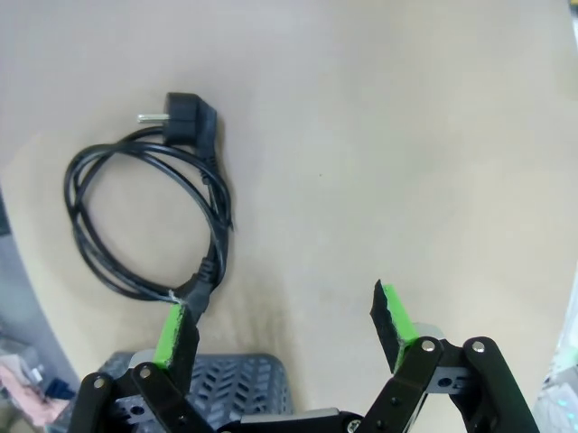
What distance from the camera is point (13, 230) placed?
0.276 metres

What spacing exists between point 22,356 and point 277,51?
2406 mm

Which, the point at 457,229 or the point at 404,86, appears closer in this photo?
the point at 404,86

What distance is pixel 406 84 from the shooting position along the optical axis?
0.687 ft

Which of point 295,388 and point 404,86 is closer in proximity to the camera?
point 404,86

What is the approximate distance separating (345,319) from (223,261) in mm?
116

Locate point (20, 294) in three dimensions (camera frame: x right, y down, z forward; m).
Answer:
(-1.670, 0.450, 1.489)

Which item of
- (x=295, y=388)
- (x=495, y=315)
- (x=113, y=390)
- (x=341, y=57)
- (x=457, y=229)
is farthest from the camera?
(x=295, y=388)

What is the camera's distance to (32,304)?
1501 mm

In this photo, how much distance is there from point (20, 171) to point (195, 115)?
22.4 centimetres

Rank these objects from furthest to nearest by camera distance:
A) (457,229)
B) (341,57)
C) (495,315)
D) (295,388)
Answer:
(295,388), (495,315), (457,229), (341,57)

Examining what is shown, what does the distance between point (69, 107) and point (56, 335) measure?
0.274 metres

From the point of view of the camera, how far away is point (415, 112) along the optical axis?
21.5 centimetres

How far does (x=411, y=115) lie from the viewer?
21.6 cm

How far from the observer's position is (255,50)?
0.210 m

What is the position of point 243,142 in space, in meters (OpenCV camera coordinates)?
(-0.034, -0.057, 0.231)

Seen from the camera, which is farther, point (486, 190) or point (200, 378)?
point (200, 378)

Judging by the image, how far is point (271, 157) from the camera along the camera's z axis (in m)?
0.234

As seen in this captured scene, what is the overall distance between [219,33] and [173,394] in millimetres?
227

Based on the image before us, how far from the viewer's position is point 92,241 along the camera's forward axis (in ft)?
0.868

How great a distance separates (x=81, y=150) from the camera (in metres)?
0.218

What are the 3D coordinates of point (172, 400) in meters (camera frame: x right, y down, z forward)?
(-0.033, 0.050, 0.078)

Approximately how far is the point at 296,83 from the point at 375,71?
0.185 ft
